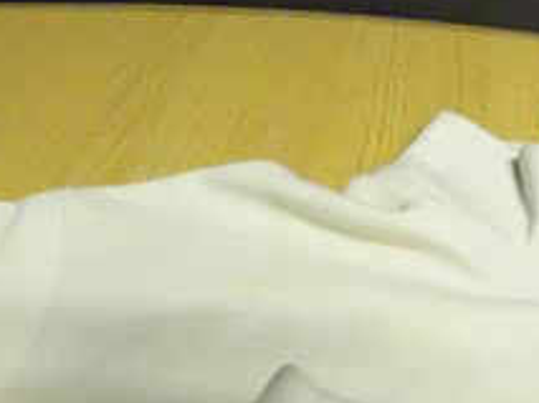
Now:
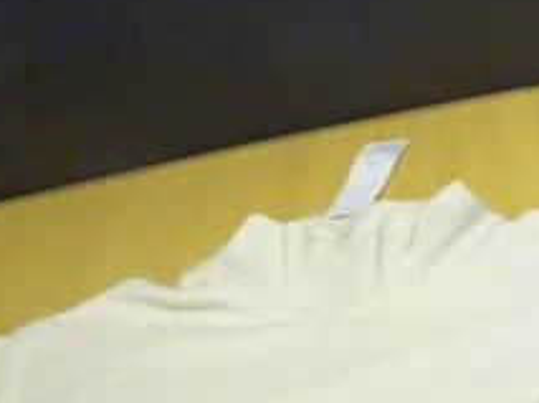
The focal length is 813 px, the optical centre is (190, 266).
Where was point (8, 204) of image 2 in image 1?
[10, 7]
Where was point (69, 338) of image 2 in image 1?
[137, 234]
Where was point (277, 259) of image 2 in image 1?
[512, 197]
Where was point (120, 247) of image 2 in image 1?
[193, 109]
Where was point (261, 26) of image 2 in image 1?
out of view
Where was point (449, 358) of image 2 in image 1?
out of view
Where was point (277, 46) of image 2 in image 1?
out of view
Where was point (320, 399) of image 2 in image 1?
out of view
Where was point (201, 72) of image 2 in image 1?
out of view
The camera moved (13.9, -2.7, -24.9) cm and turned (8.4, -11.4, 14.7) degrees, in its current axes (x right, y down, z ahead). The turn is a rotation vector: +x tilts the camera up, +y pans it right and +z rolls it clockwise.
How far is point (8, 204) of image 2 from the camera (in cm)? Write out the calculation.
In image 1: (10, 7)
Lens distortion: too large to triangulate
Depth ≈ 87.7 cm
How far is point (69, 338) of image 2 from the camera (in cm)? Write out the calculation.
In image 1: (137, 234)
Lens distortion: too large to triangulate
Depth ≈ 59.2 cm
